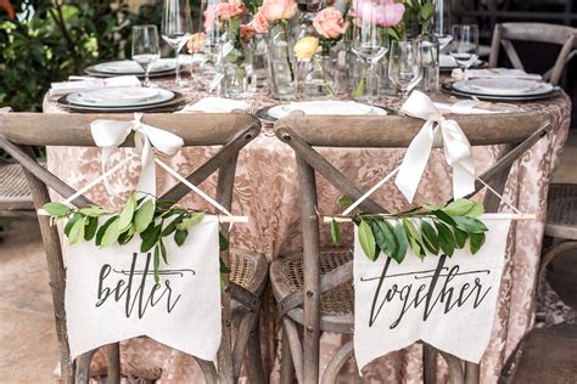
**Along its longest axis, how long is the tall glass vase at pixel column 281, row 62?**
19 cm

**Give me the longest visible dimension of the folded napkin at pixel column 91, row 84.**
23 cm

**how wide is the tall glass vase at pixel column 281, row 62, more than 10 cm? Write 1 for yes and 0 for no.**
0

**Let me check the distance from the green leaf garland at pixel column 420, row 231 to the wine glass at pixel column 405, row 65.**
81 cm

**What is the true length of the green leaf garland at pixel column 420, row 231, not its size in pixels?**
29 cm

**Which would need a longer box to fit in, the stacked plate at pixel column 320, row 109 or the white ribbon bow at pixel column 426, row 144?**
the stacked plate

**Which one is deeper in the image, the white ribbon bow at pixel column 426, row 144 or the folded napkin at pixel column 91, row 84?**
the folded napkin

